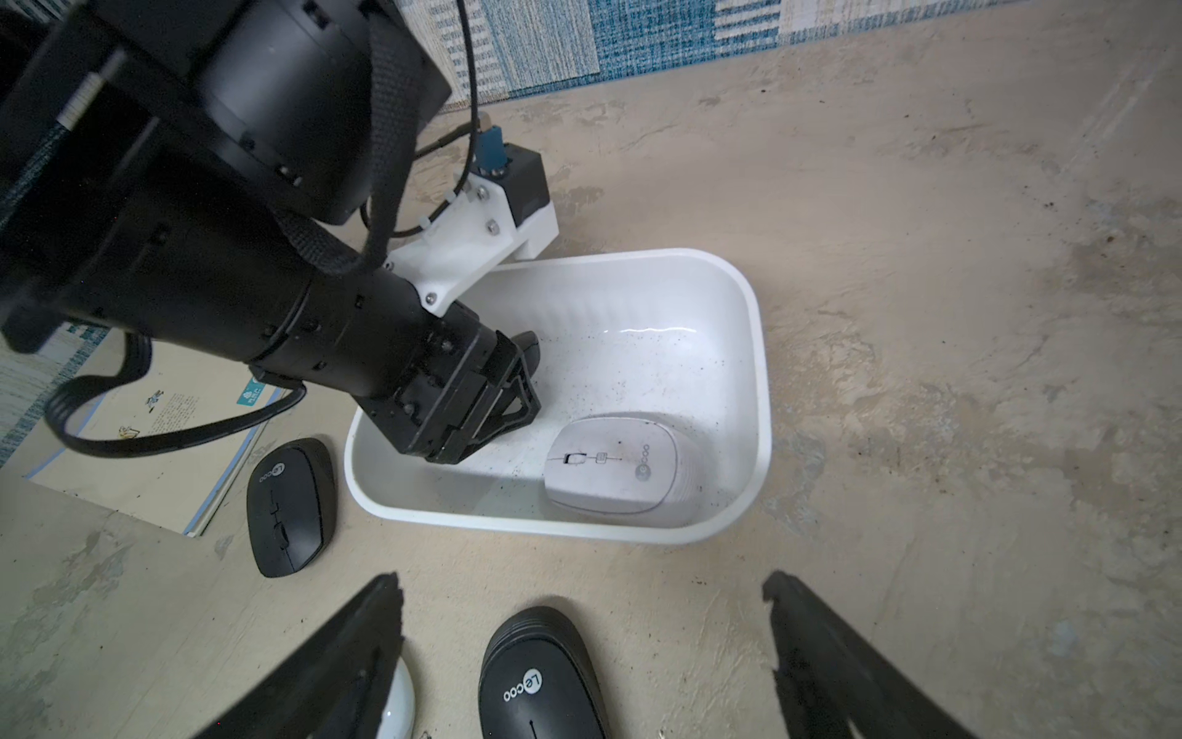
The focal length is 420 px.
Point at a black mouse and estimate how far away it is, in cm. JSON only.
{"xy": [293, 486], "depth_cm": 30.5}
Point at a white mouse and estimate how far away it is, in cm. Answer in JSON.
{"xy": [621, 473], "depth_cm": 24.1}
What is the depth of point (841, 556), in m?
0.22
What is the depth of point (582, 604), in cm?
24.5
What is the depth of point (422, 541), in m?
0.29
